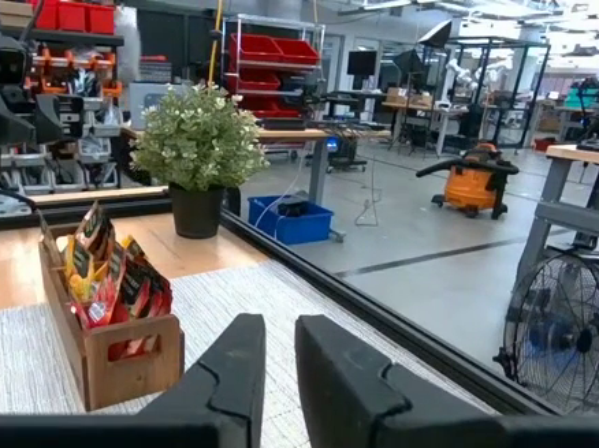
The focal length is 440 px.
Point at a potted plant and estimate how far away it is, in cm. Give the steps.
Location: (198, 152)
Opposite edges: (169, 182), (248, 112)
Size in the image = sqrt((248 - 169)^2 + (182 - 112)^2) = 106 px
Physical size: about 15.1 cm
Depth = focal length * physical size / size in the image = 440 * 15.1 / 106 = 62.7 cm
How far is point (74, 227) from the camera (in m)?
0.67
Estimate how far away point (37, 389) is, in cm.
34.3
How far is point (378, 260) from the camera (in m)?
2.90
